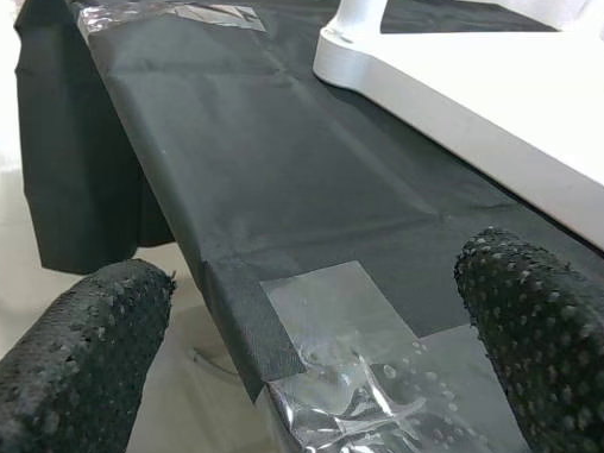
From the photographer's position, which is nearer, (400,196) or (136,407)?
(136,407)

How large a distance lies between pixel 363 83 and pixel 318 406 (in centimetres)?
28.9

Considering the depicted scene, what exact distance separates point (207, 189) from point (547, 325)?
0.654ft

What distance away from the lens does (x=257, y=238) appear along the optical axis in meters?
0.227

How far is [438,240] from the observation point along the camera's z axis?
10.23 inches

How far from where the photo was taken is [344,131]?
33.6 cm

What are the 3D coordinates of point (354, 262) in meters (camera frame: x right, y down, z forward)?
(0.024, 0.017, 0.229)

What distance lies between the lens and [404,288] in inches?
8.74

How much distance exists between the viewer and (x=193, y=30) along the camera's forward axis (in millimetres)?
419

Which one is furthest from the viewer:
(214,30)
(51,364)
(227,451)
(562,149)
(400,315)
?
(227,451)

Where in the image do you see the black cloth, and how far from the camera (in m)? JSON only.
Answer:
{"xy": [256, 158], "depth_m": 0.281}

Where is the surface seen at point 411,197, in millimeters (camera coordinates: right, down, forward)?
(64, -17, 287)

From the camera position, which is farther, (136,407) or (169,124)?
(169,124)

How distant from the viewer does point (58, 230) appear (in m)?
0.772

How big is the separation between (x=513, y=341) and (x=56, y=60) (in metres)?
0.672

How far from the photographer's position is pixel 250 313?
19.4 centimetres

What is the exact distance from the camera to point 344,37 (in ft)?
1.283
